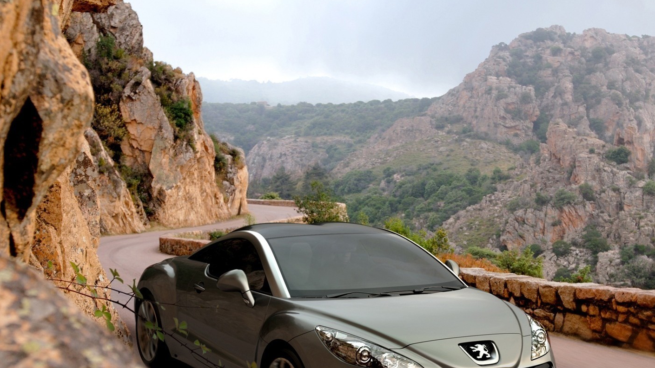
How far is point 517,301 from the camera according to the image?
9.44m

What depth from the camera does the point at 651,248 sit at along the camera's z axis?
6117 cm

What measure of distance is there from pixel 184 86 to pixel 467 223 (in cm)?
4625

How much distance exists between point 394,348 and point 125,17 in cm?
4102

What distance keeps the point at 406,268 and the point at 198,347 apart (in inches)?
69.2

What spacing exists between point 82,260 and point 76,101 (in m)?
3.88

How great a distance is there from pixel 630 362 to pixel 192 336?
4818mm

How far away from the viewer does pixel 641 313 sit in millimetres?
7741

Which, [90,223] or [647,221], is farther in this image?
[647,221]

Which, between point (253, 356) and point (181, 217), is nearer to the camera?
point (253, 356)

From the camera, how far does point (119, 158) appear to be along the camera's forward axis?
37.2 metres

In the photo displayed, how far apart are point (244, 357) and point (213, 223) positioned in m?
38.9

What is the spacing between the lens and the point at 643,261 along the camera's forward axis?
2275 inches

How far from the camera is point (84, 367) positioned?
159 cm

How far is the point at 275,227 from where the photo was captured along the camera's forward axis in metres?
5.47

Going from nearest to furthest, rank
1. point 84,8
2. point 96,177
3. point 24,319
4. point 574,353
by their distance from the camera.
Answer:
point 24,319 → point 574,353 → point 84,8 → point 96,177

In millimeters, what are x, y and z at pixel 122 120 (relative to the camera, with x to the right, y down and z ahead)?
(-11464, -3538, 37355)

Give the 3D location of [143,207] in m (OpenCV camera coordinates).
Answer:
(-10.14, 1.32, 36.77)

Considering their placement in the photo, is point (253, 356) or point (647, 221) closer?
point (253, 356)

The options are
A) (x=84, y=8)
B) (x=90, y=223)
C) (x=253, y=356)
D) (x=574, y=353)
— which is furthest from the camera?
(x=90, y=223)

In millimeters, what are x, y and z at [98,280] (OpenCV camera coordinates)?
(-2433, 1029, 7040)

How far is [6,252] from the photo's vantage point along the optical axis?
294cm

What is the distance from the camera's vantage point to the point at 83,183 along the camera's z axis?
90.6 ft
